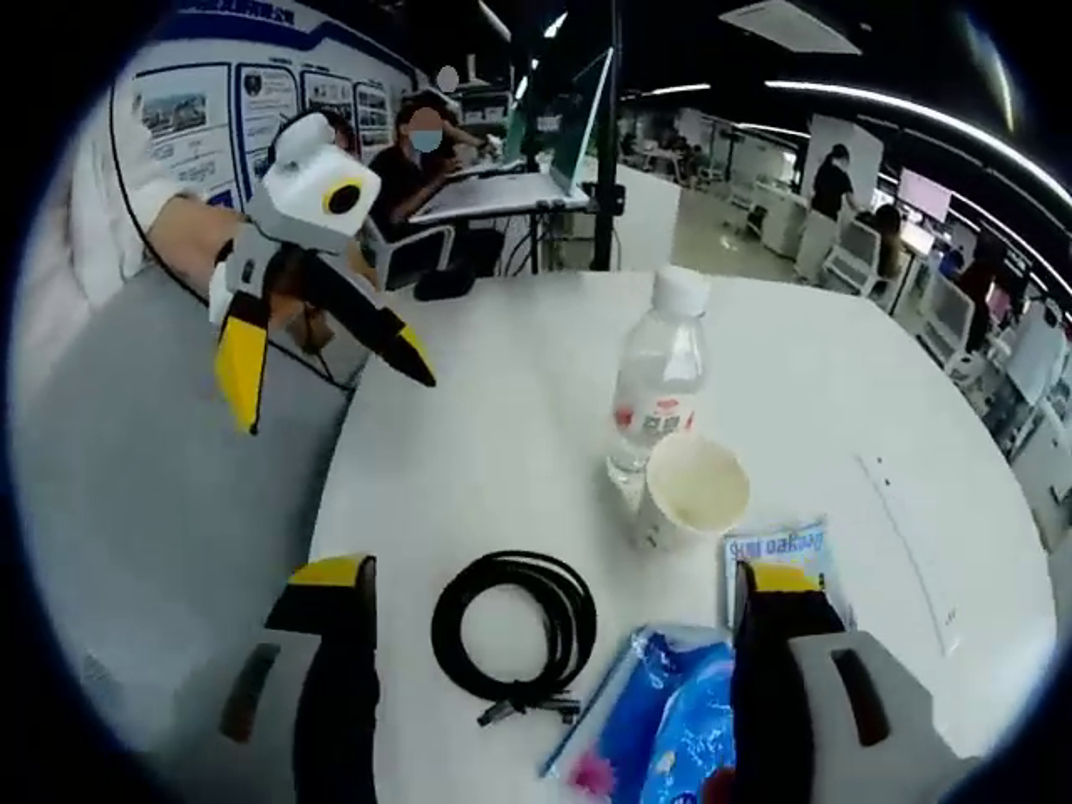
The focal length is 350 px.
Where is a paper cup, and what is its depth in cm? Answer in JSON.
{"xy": [694, 498], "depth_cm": 21.0}
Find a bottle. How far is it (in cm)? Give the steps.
Location: (660, 376)
Edges: (621, 368), (701, 386)
Size in pixels = √((701 - 621)² + (386 - 368)²) = 82 px
Actual size ≈ 5.2 cm
Distance from the camera = focal length × actual size / size in pixels = 350 × 5.2 / 82 = 22.2 cm
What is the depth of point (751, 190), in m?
3.540
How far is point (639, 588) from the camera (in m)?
0.225
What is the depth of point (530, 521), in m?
0.266
